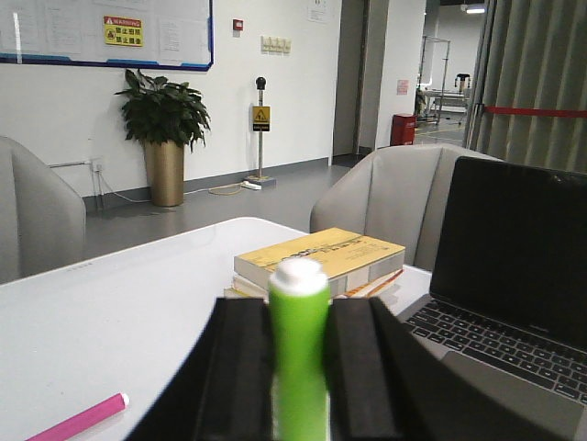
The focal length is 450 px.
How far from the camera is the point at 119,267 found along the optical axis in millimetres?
739

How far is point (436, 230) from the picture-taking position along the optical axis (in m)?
1.044

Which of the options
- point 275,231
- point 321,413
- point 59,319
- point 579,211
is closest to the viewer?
point 321,413

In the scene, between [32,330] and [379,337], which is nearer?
[379,337]

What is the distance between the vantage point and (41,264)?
43.44 inches

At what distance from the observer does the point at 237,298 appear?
11.0cm

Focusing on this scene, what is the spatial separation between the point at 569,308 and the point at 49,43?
3506 mm

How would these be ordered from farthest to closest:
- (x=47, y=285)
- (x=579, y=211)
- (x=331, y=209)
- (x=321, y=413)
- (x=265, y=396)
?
(x=331, y=209) > (x=47, y=285) > (x=579, y=211) > (x=321, y=413) > (x=265, y=396)

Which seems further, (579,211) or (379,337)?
(579,211)

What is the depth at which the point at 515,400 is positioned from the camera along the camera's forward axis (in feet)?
1.476

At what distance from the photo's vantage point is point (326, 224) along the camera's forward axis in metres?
1.077

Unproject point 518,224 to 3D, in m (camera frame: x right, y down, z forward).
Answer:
(0.291, 0.019, 0.581)

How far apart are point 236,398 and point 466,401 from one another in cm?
3.8

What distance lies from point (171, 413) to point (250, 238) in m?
0.816

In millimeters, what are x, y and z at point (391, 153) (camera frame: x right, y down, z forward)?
(244, -136, 1096)

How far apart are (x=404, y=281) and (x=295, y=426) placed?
2.078 ft

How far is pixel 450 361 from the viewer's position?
0.506m

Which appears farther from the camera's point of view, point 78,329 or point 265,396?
point 78,329

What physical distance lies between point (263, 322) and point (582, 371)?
53.3cm

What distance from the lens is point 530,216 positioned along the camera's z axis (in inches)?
22.49

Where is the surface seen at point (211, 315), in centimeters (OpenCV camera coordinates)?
(-1.8, 2.4, 10.4)

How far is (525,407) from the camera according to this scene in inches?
17.34

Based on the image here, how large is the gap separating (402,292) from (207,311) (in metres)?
0.290
